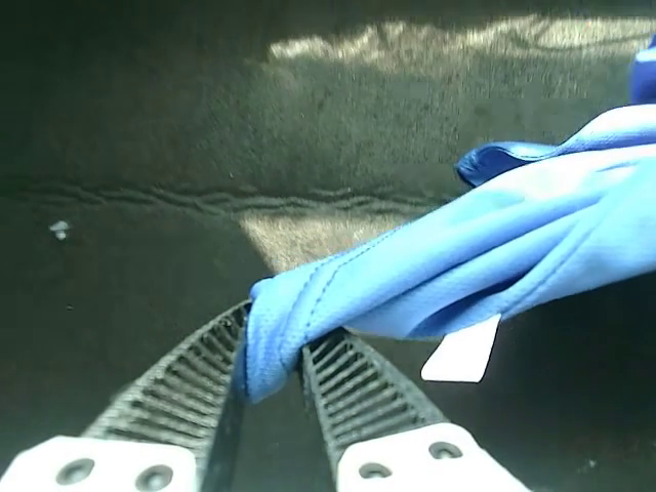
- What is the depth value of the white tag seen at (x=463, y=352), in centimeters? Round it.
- 26 centimeters
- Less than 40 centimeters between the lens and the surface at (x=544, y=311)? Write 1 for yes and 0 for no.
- 1
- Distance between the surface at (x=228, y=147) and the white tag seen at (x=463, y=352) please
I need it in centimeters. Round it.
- 18 centimeters
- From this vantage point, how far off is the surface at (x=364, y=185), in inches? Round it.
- 11 inches
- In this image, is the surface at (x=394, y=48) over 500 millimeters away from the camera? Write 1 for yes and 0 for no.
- 0
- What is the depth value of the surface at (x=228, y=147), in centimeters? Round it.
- 29 centimeters
